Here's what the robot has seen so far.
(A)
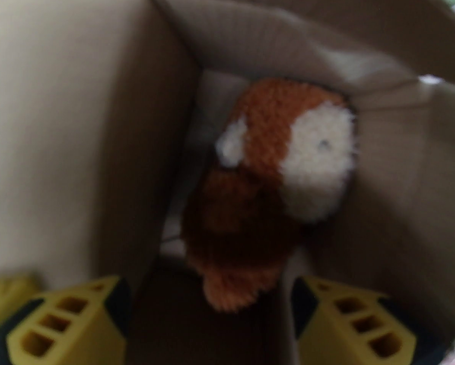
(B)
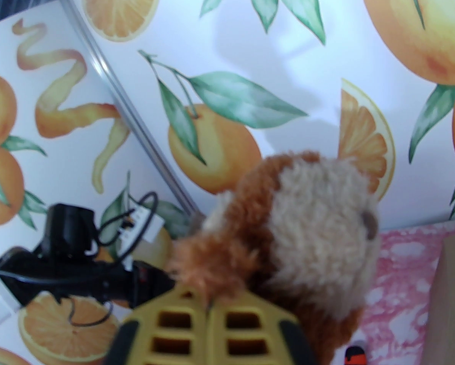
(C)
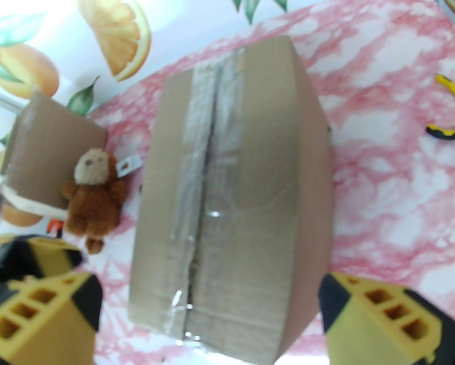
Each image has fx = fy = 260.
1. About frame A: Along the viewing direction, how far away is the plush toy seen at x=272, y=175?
Close to 153 mm.
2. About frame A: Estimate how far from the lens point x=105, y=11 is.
It's 65 mm away.
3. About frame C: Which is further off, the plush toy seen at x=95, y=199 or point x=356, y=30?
The plush toy seen at x=95, y=199, I'd say.
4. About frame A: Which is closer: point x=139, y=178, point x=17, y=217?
Closer: point x=17, y=217
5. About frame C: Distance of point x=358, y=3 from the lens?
Maybe 313 mm.
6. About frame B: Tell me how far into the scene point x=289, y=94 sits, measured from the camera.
That's 449 mm.
